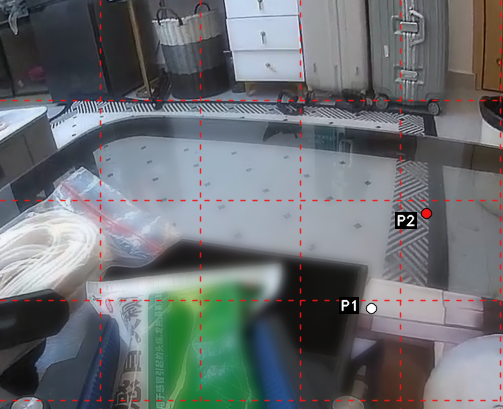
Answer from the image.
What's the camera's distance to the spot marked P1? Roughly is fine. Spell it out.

Two hundred seventy millimetres.

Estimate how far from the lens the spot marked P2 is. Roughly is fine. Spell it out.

Three hundred seventy-three millimetres.

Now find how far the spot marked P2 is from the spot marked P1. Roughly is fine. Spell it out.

One hundred forty-five millimetres.

